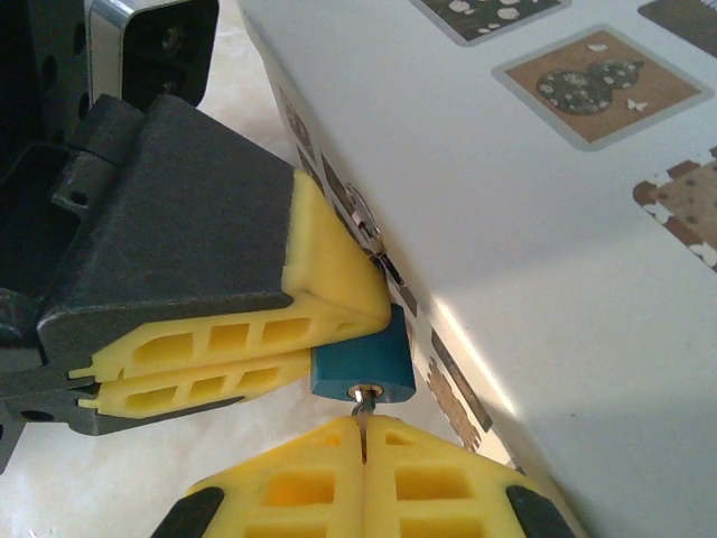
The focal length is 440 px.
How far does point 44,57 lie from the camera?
0.075 m

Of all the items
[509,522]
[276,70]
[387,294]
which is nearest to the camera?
[509,522]

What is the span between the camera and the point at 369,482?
0.066 m

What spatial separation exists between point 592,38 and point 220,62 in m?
0.240

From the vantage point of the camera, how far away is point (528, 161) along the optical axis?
3.95 inches

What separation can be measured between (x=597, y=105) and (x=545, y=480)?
87 millimetres

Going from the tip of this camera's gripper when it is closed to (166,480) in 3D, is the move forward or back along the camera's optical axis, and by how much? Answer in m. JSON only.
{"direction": "forward", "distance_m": 0.060}

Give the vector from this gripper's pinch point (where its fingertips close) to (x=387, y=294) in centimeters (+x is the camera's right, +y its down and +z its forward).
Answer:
(0.6, -3.0, 1.5)

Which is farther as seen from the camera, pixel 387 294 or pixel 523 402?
pixel 387 294

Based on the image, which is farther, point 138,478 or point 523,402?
point 138,478

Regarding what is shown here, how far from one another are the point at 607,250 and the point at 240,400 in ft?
0.299

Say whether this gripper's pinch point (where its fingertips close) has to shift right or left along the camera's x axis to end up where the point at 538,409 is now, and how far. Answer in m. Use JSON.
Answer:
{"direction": "right", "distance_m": 0.030}

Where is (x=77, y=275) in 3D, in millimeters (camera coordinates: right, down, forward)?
(-42, 0, 65)

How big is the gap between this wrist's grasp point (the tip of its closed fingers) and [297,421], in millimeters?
72

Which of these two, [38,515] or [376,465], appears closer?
[376,465]

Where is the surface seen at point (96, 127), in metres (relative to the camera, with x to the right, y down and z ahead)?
(-0.052, -0.029, 0.087)

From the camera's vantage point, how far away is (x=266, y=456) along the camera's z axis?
7.4 cm

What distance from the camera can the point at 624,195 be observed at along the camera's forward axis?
0.092m

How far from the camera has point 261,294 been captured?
0.075 meters

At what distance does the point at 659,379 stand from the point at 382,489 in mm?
50

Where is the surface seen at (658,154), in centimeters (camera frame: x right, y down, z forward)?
(6.6, -2.6, 9.7)

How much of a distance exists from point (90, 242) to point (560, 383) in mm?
81

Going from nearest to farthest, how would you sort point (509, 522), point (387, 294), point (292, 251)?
point (509, 522) < point (292, 251) < point (387, 294)

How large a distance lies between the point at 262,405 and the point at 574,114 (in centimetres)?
13.7

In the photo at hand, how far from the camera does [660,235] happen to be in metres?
0.086

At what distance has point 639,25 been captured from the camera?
0.120m

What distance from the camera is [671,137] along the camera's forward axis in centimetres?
9.8
